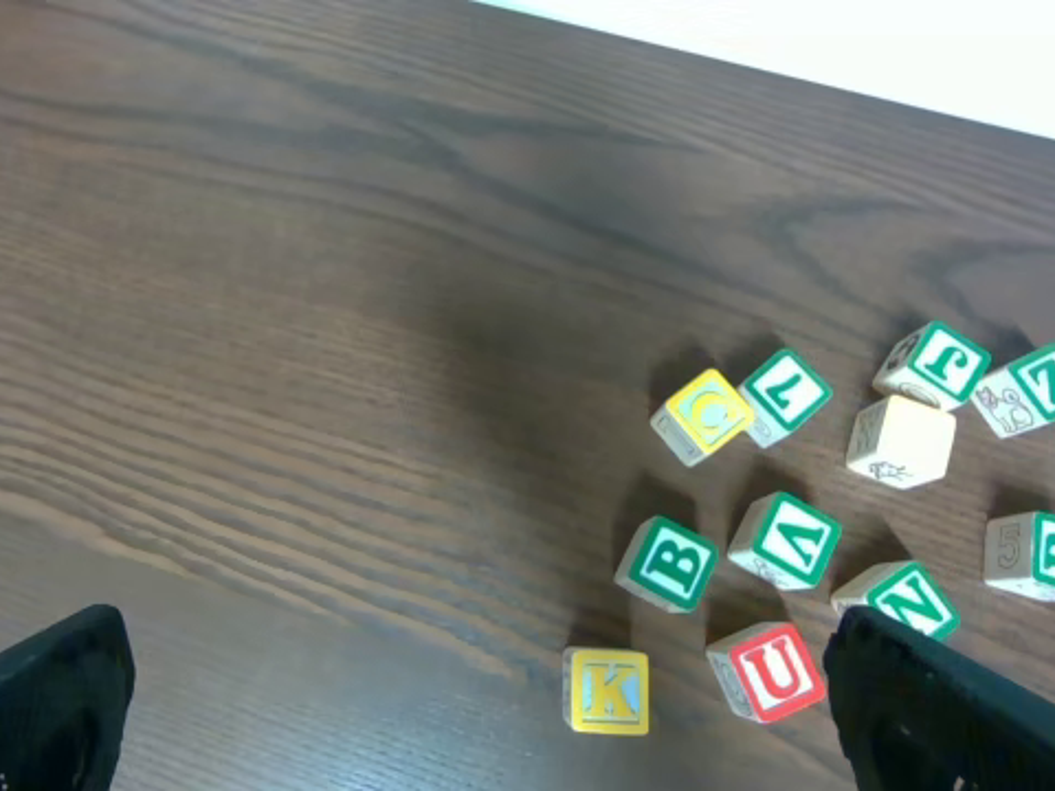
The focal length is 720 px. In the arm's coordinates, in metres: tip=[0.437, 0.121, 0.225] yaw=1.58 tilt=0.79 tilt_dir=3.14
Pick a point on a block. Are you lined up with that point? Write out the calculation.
Block: at (904, 431)
Going straight down, the gripper lands at: (463, 644)
Gap right in the image ≈ 0.191 m
Gap up in the image ≈ 0.089 m
Image right, in the arm's axes = (cos(yaw), sin(yaw)) = (cos(1.58), sin(1.58)) = (-0.009, 1.000)
Image up, in the arm's axes = (-sin(yaw), cos(yaw)) = (-1.000, -0.009)
Move = gap right * image right + gap up * image up = 0.191 * (-0.009, 1.000) + 0.089 * (-1.000, -0.009) = (-0.091, 0.190) m
Goal = tip + move = (0.437, 0.121) + (-0.091, 0.190) = (0.346, 0.311) m
Length of the move = sqrt((-0.091)^2 + 0.190^2) = 0.211 m
Lined up (within 0.02 m)? 0.211 >= 0.02, so no
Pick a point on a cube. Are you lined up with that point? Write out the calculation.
Cube: at (772, 684)
Going straight down, the gripper lands at: (463, 644)
Gap right in the image ≈ 0.122 m
Gap up in the image ≈ -0.014 m
Image right, in the arm's axes = (cos(yaw), sin(yaw)) = (cos(1.58), sin(1.58)) = (-0.009, 1.000)
Image up, in the arm's axes = (-sin(yaw), cos(yaw)) = (-1.000, -0.009)
Move = gap right * image right + gap up * image up = 0.122 * (-0.009, 1.000) + (-0.014) * (-1.000, -0.009) = (0.013, 0.122) m
Goal = tip + move = (0.437, 0.121) + (0.013, 0.122) = (0.450, 0.243) m
Length of the move = sqrt(0.013^2 + 0.122^2) = 0.123 m
Lined up (within 0.02 m)? 0.123 >= 0.02, so no
